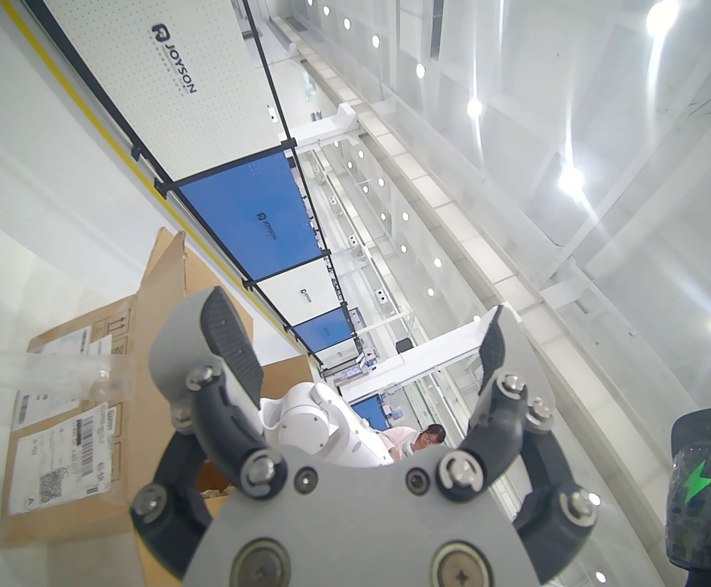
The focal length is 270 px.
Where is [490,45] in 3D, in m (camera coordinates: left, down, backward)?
(-3.632, -7.081, -7.071)

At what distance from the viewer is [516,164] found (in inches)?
318.56

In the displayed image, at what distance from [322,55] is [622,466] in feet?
62.269

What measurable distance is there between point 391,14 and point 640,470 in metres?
16.227

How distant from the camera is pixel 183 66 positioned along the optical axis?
1.603 m

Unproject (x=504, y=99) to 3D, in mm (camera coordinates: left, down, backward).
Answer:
(-4171, -5717, -7520)

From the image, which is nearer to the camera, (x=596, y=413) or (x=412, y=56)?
(x=596, y=413)

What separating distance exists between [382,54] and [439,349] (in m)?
11.875

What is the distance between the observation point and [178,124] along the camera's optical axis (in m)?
1.844

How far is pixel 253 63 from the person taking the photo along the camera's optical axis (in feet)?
5.681

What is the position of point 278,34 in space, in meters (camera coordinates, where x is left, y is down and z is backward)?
(3.999, -12.214, -11.786)

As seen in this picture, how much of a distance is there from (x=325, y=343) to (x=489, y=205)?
24.938 ft

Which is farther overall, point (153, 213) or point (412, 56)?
point (412, 56)

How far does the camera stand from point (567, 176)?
6.939 meters

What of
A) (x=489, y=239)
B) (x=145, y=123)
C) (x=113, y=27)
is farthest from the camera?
(x=489, y=239)

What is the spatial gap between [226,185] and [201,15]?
1157mm

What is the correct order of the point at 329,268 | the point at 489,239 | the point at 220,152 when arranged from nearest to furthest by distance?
the point at 220,152
the point at 329,268
the point at 489,239

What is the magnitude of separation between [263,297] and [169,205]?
1733mm

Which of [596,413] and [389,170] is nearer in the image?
[596,413]

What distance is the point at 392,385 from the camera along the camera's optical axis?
26.732ft

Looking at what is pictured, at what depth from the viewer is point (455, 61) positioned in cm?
829.7

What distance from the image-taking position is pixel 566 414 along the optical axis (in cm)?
785.7

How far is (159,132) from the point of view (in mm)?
1835
